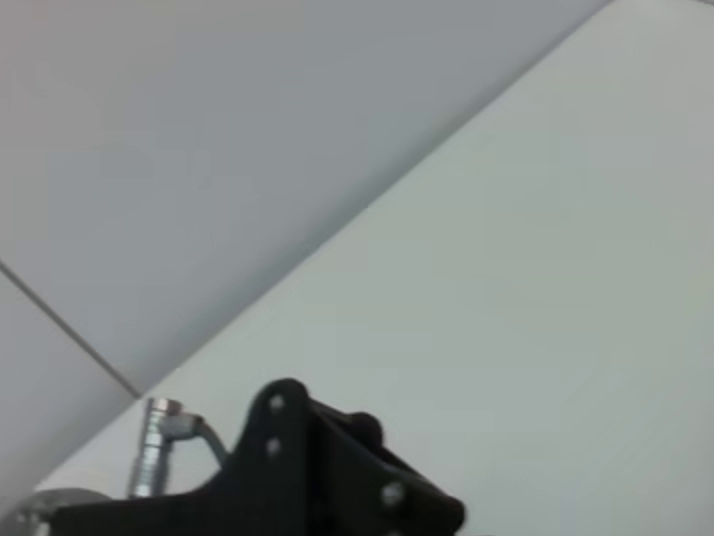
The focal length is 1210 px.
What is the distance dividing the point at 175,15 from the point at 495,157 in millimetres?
198

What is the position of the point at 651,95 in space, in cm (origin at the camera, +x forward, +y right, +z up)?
(68.1, 16.6, 9.8)

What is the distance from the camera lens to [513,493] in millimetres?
513

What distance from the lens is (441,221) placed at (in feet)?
2.290

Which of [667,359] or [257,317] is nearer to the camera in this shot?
[667,359]

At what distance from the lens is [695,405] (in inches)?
19.47

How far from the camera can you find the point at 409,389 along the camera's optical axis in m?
0.601

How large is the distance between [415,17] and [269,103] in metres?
0.107

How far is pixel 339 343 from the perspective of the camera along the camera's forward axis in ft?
2.175

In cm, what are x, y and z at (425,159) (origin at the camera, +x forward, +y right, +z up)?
(76.0, 4.3, 6.8)

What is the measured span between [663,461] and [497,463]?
0.262ft

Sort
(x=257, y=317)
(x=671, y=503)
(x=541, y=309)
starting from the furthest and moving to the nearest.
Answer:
(x=257, y=317) > (x=541, y=309) > (x=671, y=503)

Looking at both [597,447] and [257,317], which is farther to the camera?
[257,317]

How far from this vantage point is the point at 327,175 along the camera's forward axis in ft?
2.509

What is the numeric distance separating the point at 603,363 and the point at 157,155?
305 millimetres

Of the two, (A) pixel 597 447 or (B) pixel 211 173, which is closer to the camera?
(A) pixel 597 447

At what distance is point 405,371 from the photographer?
0.614 metres

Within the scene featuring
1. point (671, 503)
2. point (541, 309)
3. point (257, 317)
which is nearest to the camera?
point (671, 503)

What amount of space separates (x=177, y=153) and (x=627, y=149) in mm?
259

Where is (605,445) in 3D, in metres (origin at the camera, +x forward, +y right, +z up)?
(0.505, 0.105, -0.075)

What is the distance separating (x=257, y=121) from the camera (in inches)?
28.92

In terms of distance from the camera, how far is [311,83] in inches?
29.16

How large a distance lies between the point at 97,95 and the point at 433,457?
288 mm
